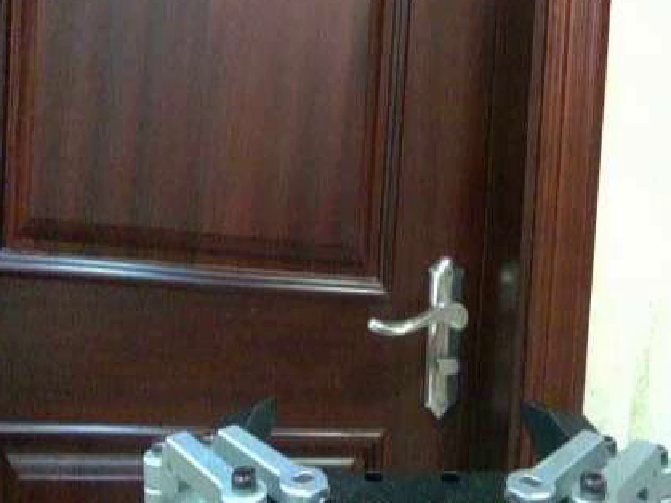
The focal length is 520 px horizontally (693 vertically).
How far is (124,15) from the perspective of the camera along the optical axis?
578 millimetres

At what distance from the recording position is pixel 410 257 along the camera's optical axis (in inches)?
24.69

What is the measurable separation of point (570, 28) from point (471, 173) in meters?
0.168

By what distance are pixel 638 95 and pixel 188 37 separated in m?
0.505

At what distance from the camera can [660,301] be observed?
563mm

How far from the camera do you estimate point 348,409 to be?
0.625 metres

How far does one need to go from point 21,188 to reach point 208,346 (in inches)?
9.13

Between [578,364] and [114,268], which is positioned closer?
[578,364]

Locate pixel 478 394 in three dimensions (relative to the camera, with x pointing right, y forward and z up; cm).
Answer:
(17.4, 61.7, -13.0)

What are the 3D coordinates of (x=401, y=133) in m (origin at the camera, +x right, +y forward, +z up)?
(0.081, 0.620, 0.107)

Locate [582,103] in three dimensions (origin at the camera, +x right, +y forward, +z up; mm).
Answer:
(260, 524, 117)

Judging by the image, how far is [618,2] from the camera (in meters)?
0.546

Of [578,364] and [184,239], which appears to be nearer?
[578,364]

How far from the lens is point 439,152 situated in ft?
2.053

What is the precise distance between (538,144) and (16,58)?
55.5 centimetres

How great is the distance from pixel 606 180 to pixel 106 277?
1.823 feet

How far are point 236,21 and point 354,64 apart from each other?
0.457 feet

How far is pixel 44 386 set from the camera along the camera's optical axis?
58.4cm

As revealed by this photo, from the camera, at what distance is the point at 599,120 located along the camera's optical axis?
1.718ft

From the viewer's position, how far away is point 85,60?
22.65 inches

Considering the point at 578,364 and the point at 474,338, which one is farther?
the point at 474,338
